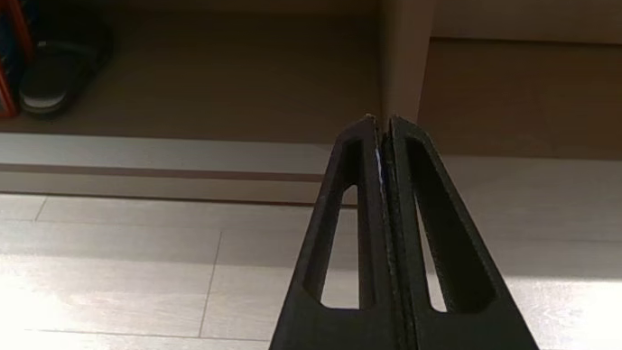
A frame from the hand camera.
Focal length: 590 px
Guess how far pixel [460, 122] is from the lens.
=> 115.3 cm
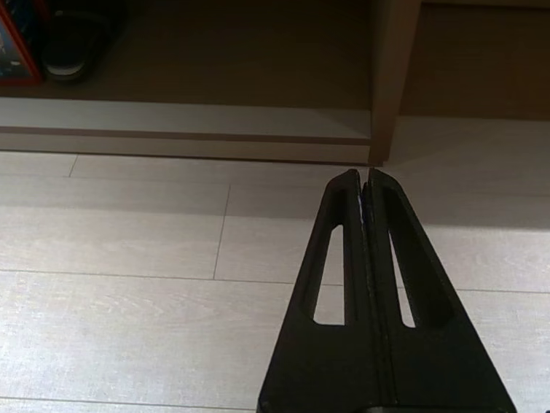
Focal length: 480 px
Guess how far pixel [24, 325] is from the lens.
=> 78.6 cm
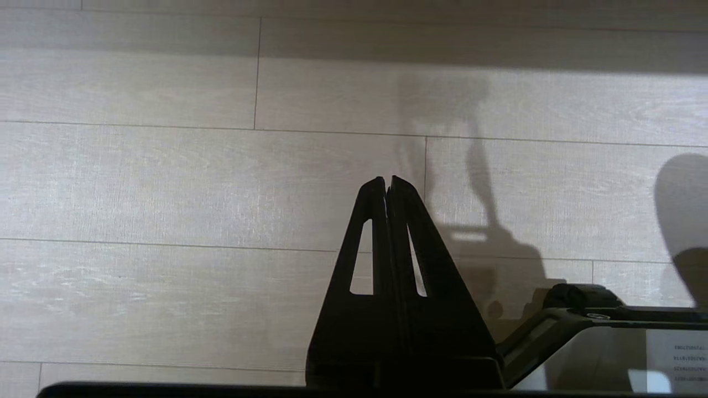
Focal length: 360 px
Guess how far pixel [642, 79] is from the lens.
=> 60.7 cm
